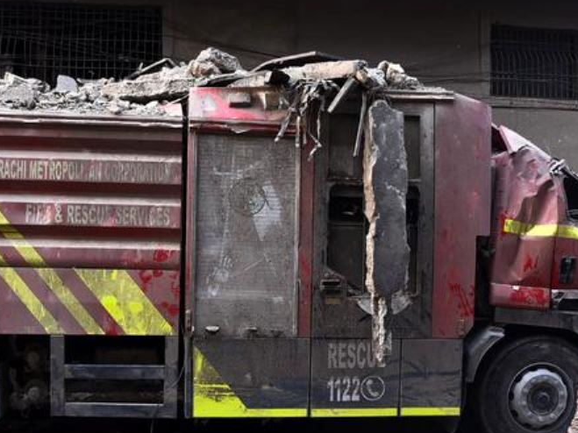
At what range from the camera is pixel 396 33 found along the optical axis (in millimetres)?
10687

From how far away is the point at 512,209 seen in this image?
22.4 feet

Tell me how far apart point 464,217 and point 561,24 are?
5358 millimetres

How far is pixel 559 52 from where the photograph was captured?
11165 mm

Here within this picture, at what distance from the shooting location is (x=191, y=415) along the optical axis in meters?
6.24

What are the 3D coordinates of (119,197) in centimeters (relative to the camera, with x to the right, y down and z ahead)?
(-116, -13, 631)

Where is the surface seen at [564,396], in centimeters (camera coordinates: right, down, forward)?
(207, 136, 690)

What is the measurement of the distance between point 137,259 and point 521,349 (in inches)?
115

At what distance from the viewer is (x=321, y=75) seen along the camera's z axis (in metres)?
6.25

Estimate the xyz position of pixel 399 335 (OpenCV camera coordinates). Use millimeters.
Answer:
(777, 837, 6464)

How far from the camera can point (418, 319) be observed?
650cm

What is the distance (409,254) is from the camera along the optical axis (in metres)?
6.33

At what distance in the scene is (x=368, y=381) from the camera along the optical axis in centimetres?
644

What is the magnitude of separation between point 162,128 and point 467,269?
2367 mm

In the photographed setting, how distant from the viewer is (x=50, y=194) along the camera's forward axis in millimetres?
6268

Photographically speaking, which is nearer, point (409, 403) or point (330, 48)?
point (409, 403)

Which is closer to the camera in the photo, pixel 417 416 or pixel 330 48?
pixel 417 416

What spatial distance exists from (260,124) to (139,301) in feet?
4.85

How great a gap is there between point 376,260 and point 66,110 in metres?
2.37

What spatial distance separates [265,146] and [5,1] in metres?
5.01

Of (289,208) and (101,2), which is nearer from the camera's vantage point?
(289,208)
